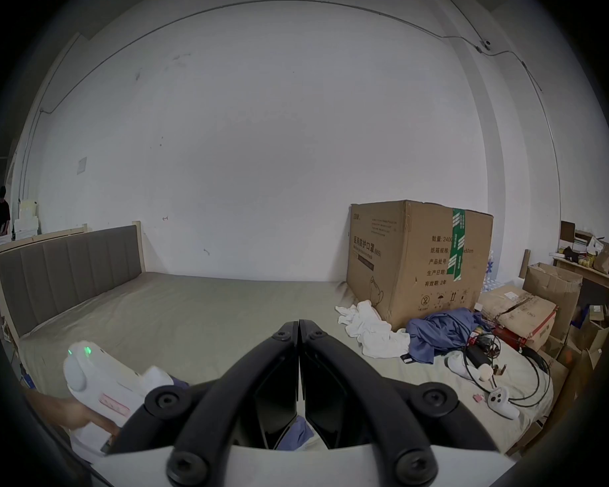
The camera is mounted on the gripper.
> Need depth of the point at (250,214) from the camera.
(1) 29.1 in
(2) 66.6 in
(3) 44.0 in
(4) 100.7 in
3
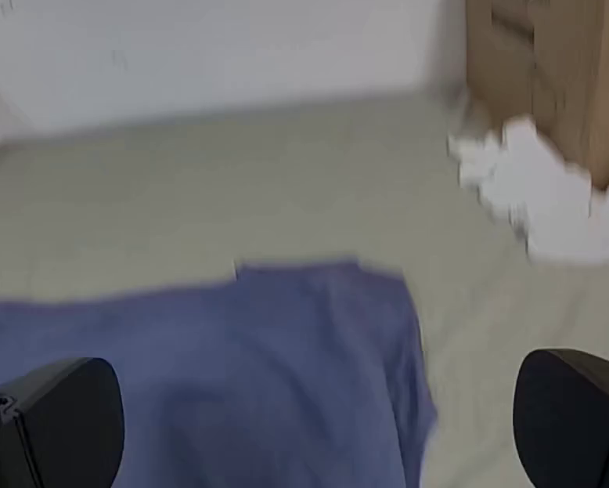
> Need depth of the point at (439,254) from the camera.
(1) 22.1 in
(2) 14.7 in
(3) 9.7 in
1
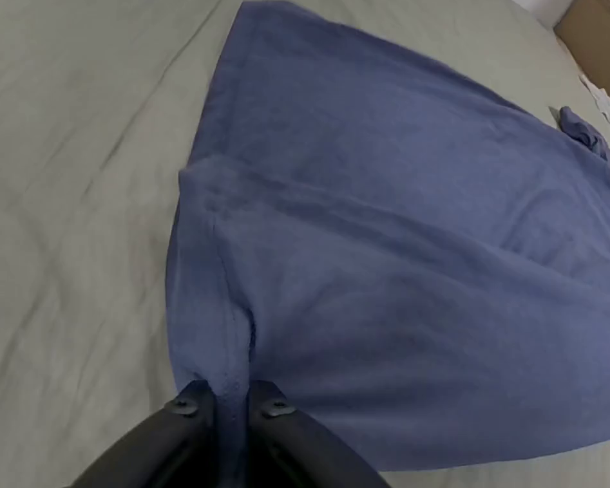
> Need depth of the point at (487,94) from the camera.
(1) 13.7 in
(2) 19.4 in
1
